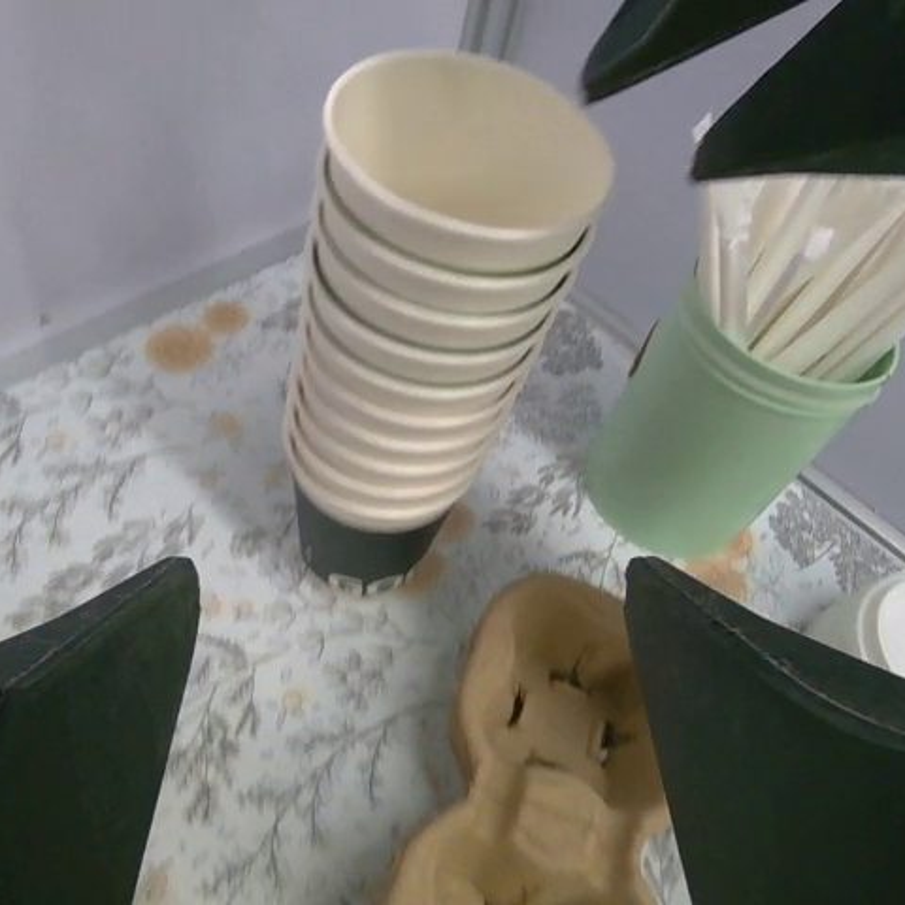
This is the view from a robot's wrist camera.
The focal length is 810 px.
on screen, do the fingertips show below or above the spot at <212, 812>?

above

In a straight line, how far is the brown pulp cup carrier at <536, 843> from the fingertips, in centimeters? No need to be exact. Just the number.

21

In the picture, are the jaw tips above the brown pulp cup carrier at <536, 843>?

yes

